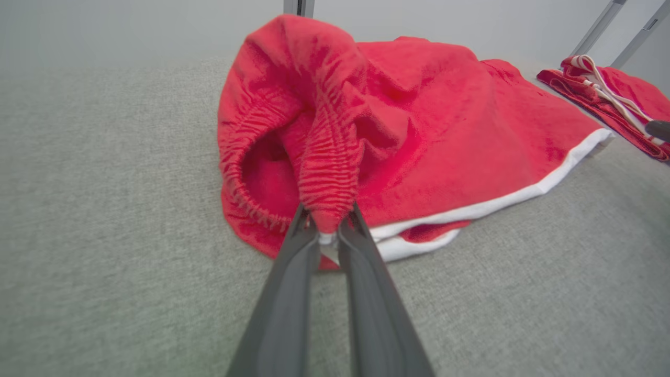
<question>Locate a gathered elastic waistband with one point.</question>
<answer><327, 157></answer>
